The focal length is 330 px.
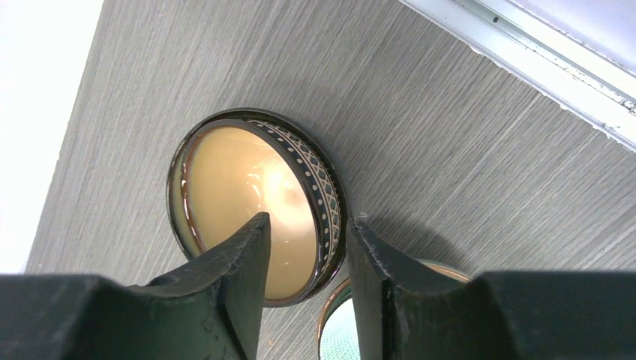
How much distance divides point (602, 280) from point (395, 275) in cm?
4.7

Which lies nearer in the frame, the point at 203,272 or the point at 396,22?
the point at 203,272

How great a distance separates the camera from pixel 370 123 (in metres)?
0.225

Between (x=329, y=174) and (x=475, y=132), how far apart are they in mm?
102

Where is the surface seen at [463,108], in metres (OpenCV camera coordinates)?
(0.095, -0.048, 0.204)

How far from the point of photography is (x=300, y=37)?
0.750 ft

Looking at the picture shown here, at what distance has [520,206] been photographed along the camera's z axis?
8.06 inches

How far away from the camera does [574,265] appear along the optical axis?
0.201 metres

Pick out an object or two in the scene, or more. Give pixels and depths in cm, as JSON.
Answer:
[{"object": "metal rail", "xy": [525, 45], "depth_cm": 18.8}, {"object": "dark brown bowl", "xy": [233, 181], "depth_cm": 21.0}]

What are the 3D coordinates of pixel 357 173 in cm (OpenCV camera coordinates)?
(3.1, -0.8, 23.5)

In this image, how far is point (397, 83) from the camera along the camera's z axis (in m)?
0.214

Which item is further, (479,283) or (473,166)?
(473,166)

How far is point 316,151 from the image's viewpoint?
0.179 m

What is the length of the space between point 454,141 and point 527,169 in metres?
0.046

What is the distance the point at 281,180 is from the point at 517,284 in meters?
0.182

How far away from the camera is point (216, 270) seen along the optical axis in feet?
0.272

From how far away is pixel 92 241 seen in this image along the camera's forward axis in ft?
1.139
